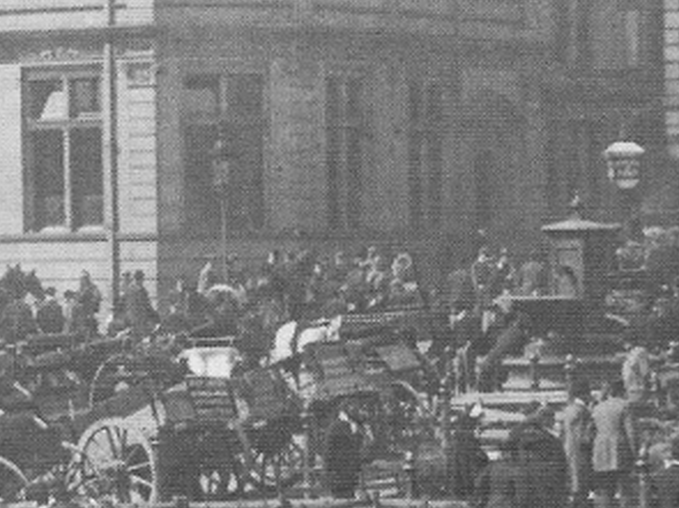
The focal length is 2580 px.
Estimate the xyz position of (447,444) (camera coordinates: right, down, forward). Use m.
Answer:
(0.88, 1.55, 20.94)

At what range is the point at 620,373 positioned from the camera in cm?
2445

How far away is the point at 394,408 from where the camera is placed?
2386cm

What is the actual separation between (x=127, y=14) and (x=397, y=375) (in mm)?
4677

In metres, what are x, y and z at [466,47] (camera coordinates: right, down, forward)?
(1.19, -1.94, 24.21)

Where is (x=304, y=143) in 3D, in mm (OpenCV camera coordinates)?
(-342, -1093, 25528)

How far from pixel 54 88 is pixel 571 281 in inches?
221

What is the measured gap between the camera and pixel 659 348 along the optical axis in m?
25.5

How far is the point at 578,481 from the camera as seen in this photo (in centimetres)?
2060

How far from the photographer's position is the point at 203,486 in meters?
23.6

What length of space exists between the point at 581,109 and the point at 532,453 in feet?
20.5

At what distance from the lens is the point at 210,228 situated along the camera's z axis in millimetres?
25581

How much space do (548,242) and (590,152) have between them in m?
1.12

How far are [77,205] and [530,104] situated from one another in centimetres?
453

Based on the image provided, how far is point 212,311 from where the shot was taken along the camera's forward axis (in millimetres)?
26132

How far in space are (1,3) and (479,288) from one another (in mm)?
5329

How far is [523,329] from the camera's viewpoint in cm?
2536

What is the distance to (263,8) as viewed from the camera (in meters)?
26.6
